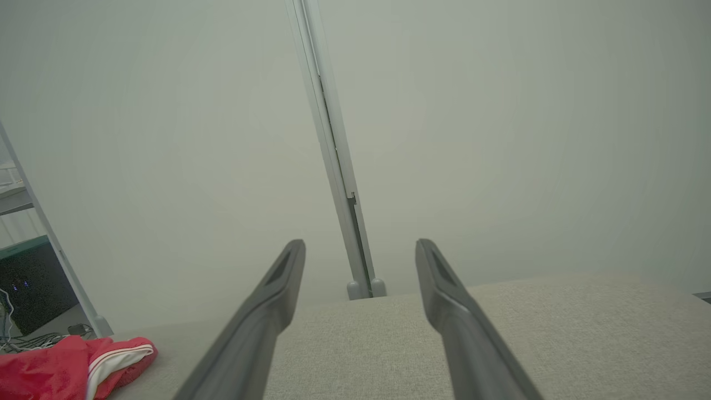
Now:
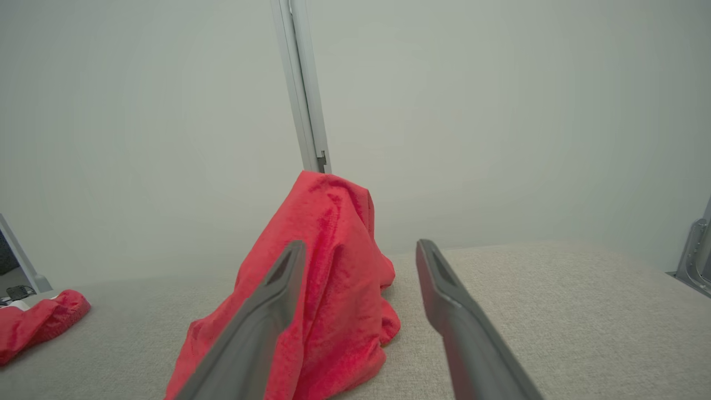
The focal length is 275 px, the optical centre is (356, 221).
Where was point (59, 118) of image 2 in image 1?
[120, 177]
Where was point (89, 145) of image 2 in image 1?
[146, 199]
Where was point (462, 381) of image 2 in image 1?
on the gripper
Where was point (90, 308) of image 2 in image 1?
[157, 353]
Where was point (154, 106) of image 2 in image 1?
[201, 163]
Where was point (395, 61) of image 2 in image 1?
[415, 106]
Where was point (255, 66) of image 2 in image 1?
[289, 122]
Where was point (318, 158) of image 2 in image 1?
[348, 198]
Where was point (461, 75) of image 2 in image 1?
[480, 113]
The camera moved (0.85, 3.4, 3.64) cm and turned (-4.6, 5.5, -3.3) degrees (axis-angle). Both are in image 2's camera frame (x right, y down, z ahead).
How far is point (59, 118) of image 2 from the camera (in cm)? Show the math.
Same point in image 1: (120, 177)
Lens distortion: too large to triangulate
Depth by eye ≈ 66.9 cm
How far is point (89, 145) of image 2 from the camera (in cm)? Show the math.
Same point in image 1: (146, 199)
Lens distortion: too large to triangulate
Depth by eye ≈ 69.2 cm
